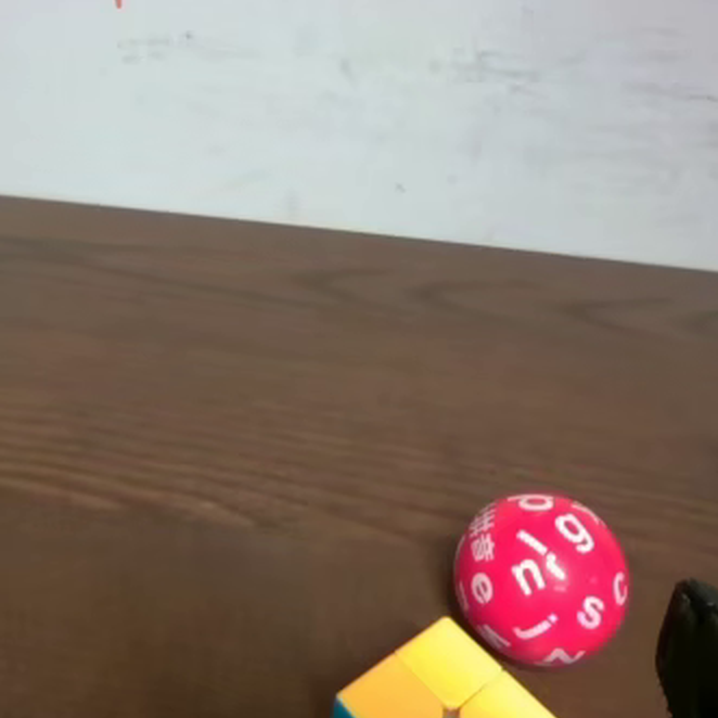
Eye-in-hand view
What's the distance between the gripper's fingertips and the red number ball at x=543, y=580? 17.4 centimeters
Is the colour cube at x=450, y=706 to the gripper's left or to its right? right
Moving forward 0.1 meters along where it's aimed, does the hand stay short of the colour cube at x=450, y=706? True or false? false
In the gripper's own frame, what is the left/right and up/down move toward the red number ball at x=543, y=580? 8.1 centimeters right / 10.1 centimeters down
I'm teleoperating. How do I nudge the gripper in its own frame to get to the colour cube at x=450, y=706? 4.1 centimeters right / 10.8 centimeters down / 7.2 centimeters forward
